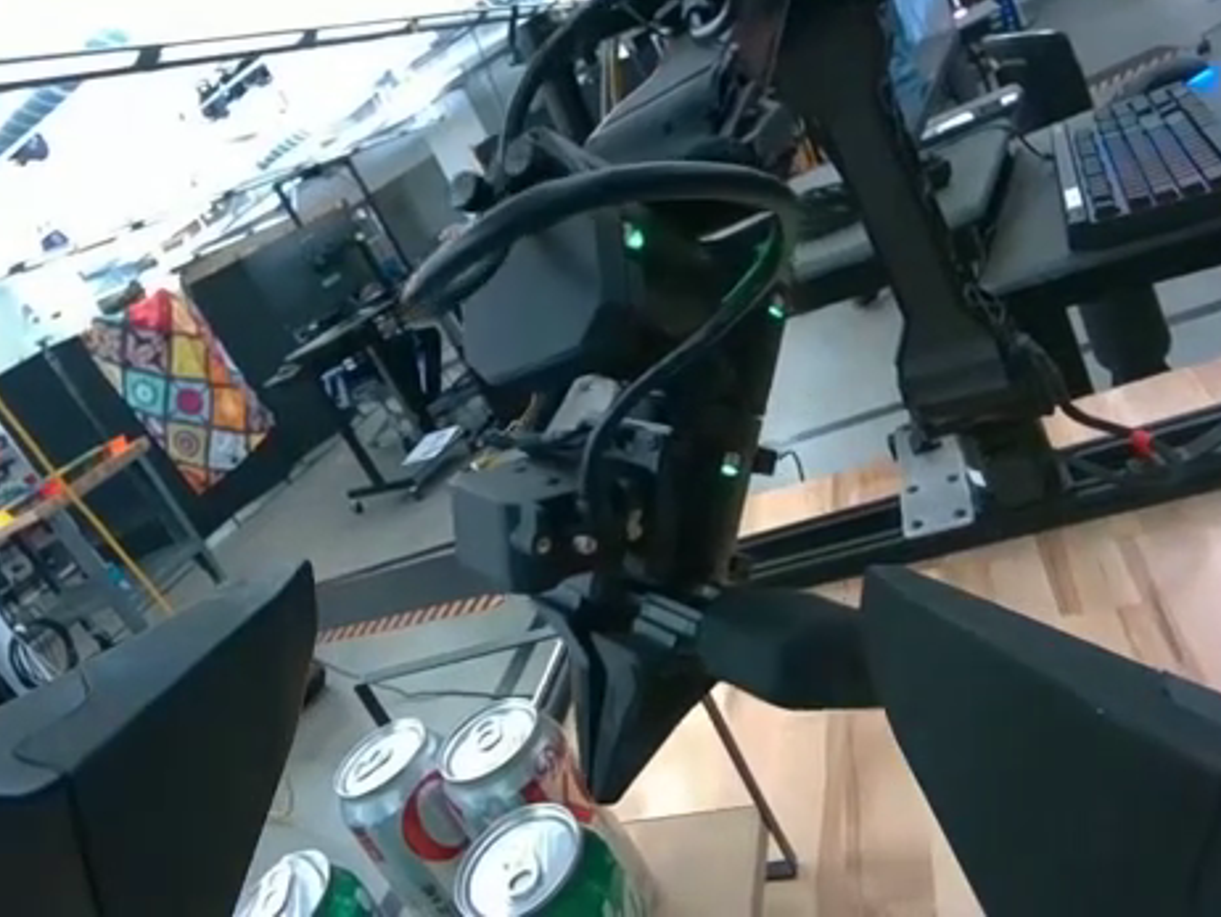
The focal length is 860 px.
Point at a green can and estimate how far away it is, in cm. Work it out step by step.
Position in the image: (543, 868)
Edges: (463, 860), (617, 860)
Span in the image = 617 - 463 = 154 px
Physical span ≈ 6.1 cm
Distance = focal length * physical span / span in the image = 860 * 6.1 / 154 = 34.1 cm
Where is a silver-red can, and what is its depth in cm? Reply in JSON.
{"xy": [395, 809], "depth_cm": 41.7}
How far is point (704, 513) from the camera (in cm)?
30.5
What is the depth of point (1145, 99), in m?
1.041
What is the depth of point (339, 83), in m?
5.152
